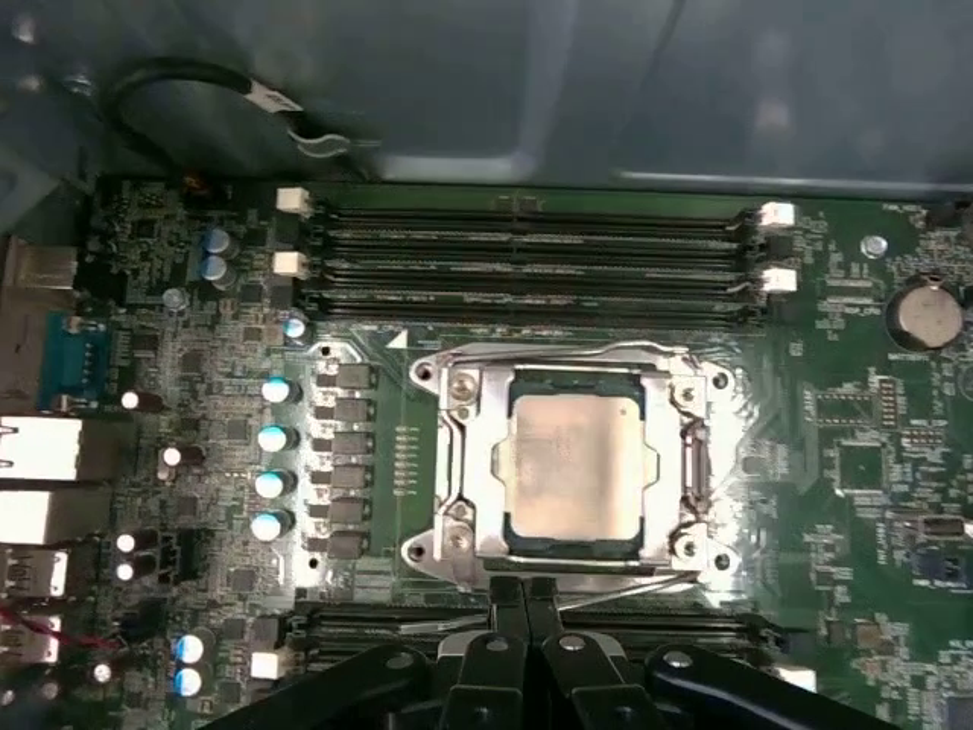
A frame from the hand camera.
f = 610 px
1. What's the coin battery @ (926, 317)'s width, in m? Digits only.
0.024
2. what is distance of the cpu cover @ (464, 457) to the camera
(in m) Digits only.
0.184
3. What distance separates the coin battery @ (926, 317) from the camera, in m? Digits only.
0.189
